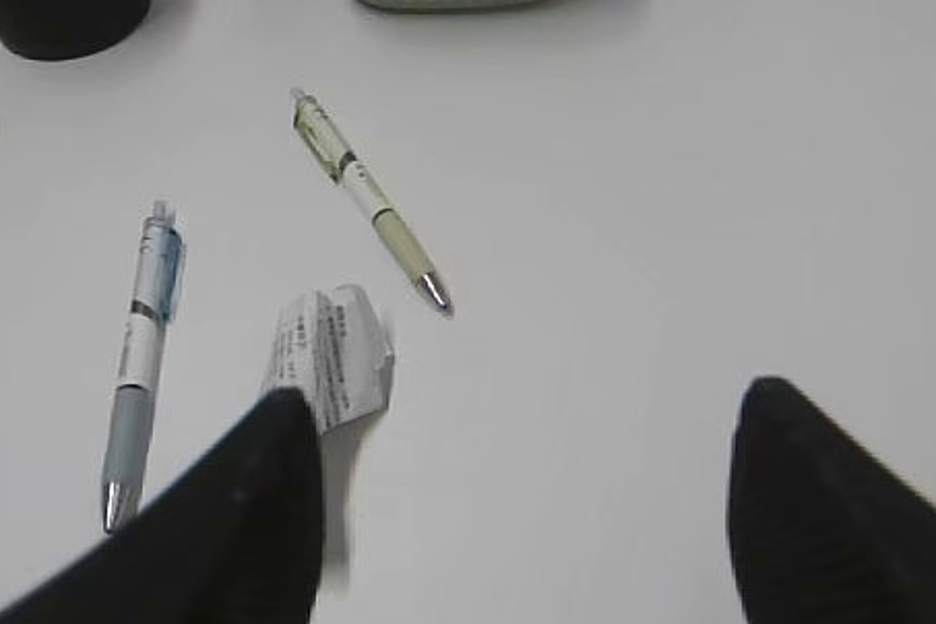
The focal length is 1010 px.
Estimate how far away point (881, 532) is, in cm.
8.5
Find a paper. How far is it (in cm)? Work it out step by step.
Position in the image: (331, 354)
Edges: (297, 298), (348, 420)
Size in the image = sqrt((348 - 297)**2 + (420 - 298)**2) = 132 px
True size ~ 4.8 cm
Distance = focal length * true size / size in the image = 1010 * 4.8 / 132 = 36.7 cm
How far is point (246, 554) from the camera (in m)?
0.093
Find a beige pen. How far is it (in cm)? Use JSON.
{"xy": [313, 122], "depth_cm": 45.9}
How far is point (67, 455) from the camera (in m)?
0.370
